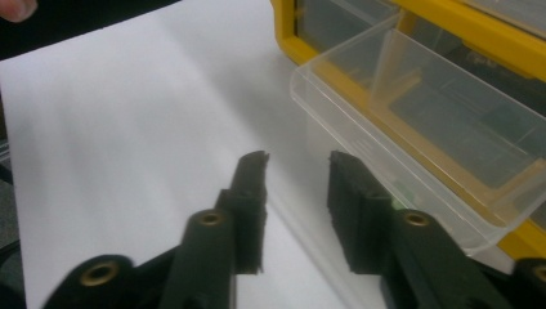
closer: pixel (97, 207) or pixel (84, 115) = pixel (97, 207)
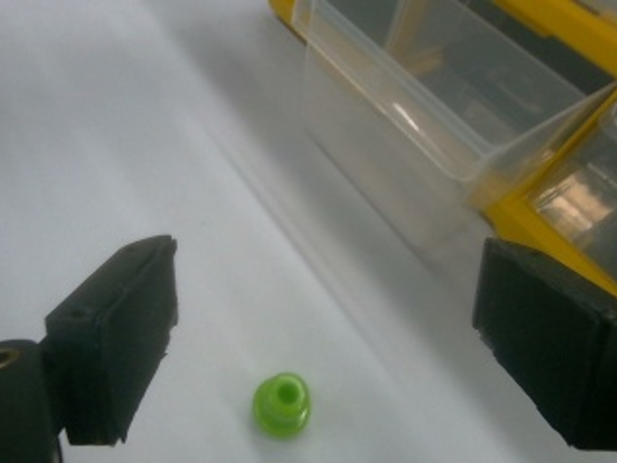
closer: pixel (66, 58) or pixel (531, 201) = pixel (531, 201)
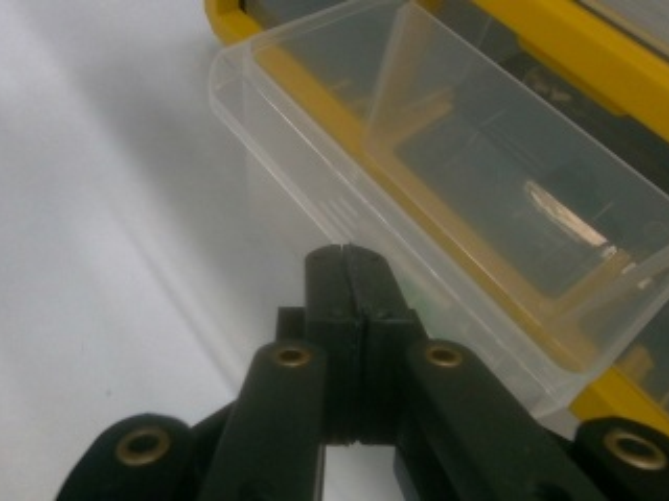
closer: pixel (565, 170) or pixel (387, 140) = pixel (565, 170)
